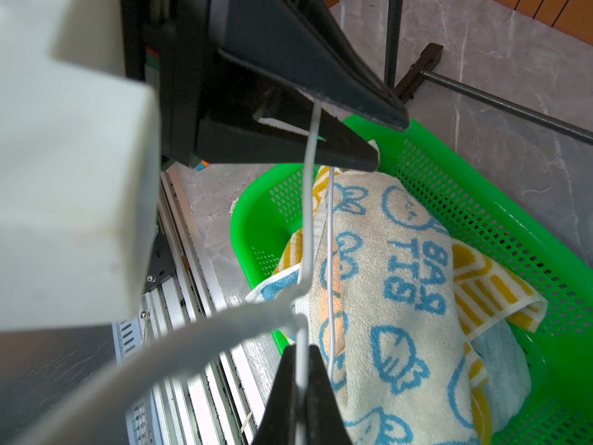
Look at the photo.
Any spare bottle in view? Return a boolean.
False
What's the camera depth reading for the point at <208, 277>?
The z-distance from the camera to the point at <208, 277> is 40.5 cm.
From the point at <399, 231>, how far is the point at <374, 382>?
The Euclidean distance from the point at <399, 231> to the point at <374, 382> measures 10.4 cm.
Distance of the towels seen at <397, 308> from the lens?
The photo places the towels seen at <397, 308> at a depth of 17.5 cm.
